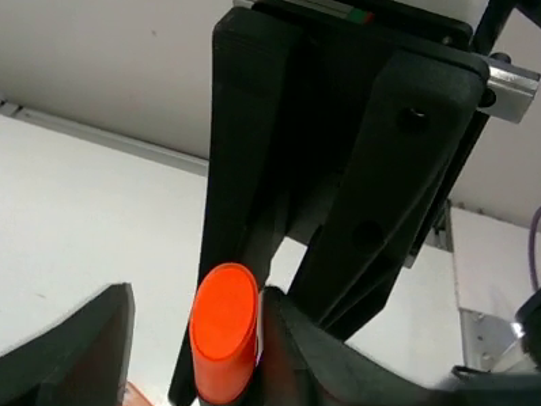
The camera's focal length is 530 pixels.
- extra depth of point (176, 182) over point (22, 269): 16.7 cm.
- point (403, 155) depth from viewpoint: 12.9 cm.
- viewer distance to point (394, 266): 17.5 cm.
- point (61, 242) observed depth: 61.7 cm.
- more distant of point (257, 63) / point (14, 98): Point (14, 98).
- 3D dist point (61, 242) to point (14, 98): 36.8 cm.
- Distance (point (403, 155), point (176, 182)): 63.6 cm.
